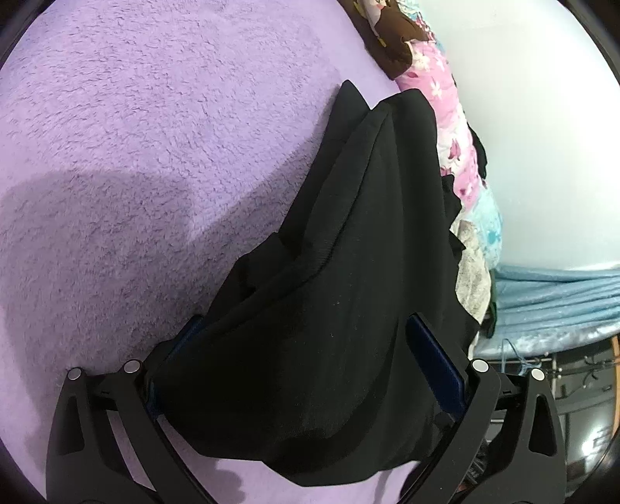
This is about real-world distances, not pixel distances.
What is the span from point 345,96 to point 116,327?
0.841 feet

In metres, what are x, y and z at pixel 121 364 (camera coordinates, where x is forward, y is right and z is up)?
(0.061, -0.067, -0.040)

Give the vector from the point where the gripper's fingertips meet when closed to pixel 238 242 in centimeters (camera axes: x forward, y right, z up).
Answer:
(-2.2, -3.1, 4.0)

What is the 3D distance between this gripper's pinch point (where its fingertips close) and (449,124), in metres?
0.73

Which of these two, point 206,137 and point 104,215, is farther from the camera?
point 206,137

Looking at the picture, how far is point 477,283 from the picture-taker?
1.718 ft

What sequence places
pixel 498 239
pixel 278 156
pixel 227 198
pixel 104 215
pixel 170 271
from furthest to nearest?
1. pixel 498 239
2. pixel 278 156
3. pixel 227 198
4. pixel 170 271
5. pixel 104 215

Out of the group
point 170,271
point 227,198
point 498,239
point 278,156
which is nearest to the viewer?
point 170,271

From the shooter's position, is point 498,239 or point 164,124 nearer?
point 164,124

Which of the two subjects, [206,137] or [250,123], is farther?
[250,123]

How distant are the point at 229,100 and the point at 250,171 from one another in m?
0.04

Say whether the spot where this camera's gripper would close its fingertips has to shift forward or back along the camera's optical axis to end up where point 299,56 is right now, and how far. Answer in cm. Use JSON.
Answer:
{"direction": "forward", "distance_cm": 3.8}

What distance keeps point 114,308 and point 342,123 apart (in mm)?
206

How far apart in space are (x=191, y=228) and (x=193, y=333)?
42mm

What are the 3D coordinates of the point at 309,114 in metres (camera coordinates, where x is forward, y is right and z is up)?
(0.167, 0.003, 0.110)

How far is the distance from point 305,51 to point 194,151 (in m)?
0.18

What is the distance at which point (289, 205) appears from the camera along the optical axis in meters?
0.14

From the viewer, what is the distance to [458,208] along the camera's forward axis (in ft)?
1.14

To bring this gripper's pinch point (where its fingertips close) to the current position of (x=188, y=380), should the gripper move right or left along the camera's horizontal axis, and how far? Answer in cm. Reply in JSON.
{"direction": "left", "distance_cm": 4.1}

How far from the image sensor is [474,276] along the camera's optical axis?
0.53 meters

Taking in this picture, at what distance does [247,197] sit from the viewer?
11.5 cm

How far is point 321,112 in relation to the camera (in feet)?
0.60

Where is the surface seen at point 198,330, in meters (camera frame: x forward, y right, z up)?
(0.083, -0.042, -0.030)

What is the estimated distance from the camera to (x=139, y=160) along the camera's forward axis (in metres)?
0.07

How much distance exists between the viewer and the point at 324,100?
191 millimetres

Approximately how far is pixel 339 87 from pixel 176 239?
24.4 centimetres

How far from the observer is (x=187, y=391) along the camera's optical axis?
0.07m
